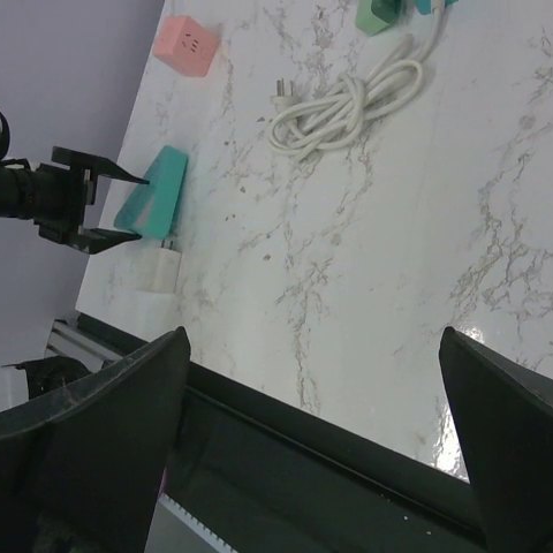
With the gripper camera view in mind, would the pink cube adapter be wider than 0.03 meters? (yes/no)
Yes
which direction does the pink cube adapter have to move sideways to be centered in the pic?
right
